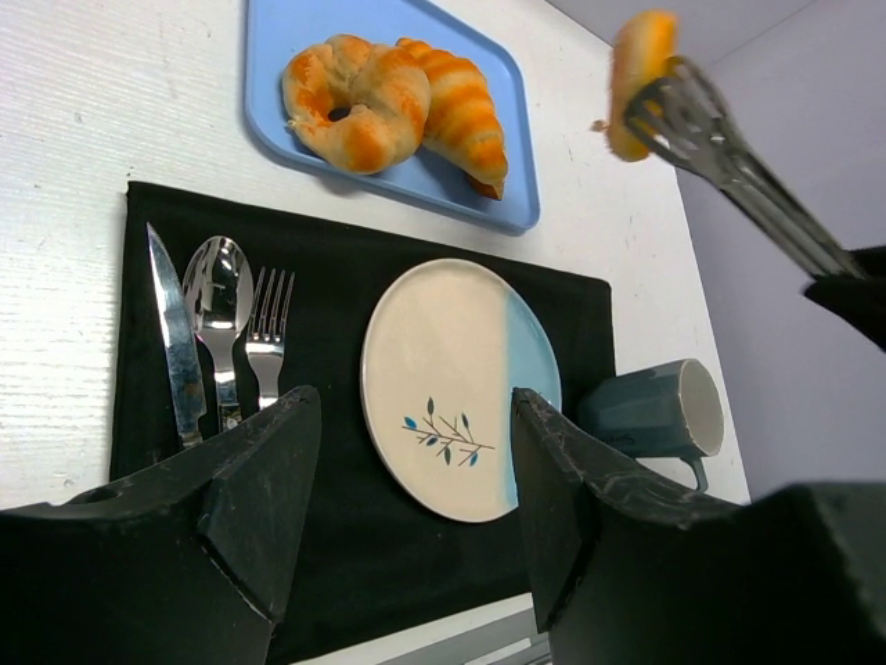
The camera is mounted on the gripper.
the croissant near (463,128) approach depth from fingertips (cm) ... 33.1
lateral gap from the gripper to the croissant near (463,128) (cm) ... 2.8 to the right
